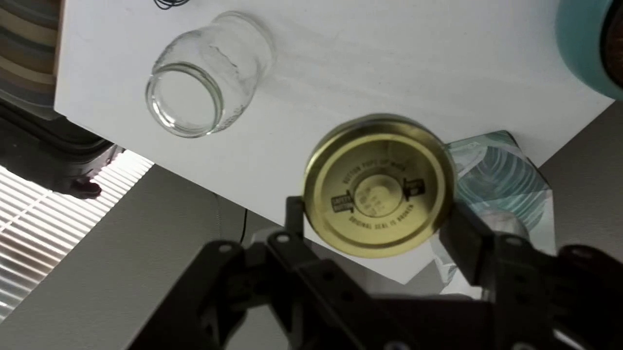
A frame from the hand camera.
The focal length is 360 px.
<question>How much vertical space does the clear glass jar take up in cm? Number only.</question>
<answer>17.6</answer>
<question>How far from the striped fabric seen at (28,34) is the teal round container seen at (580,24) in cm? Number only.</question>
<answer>66.0</answer>
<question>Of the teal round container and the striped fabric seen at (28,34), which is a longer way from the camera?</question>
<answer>striped fabric</answer>
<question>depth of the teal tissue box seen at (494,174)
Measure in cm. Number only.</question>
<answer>35.5</answer>
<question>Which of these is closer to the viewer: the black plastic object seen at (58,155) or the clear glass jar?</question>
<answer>clear glass jar</answer>
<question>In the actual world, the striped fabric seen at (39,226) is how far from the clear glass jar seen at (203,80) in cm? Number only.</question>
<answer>82.7</answer>
